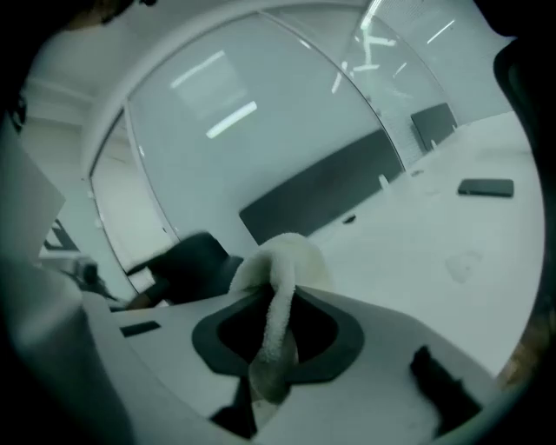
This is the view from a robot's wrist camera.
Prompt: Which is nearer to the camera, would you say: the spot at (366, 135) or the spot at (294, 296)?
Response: The spot at (294, 296)

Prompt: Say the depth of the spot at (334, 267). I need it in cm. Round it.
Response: 30 cm

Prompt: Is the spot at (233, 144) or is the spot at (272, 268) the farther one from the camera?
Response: The spot at (233, 144)

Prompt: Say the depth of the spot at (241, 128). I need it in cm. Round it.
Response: 51 cm

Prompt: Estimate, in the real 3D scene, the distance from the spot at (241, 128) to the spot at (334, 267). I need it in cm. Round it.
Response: 65 cm

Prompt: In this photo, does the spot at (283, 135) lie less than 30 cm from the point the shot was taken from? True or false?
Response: False

